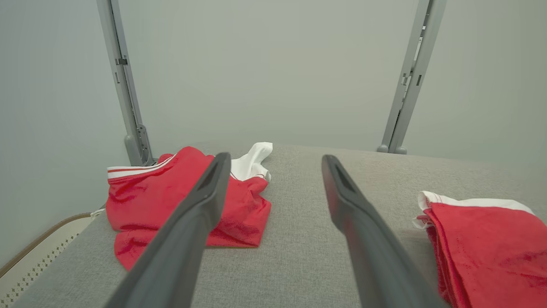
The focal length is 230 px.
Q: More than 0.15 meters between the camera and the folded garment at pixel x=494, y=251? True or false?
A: True.
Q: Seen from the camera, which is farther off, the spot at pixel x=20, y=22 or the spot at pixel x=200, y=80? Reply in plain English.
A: The spot at pixel x=200, y=80.
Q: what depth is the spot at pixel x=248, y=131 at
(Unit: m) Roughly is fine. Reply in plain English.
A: The spot at pixel x=248, y=131 sits about 0.90 meters away.
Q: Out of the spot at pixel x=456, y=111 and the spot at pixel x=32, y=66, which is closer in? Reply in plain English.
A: The spot at pixel x=32, y=66 is the nearer one.
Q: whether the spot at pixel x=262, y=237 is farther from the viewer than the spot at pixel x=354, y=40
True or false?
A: False.
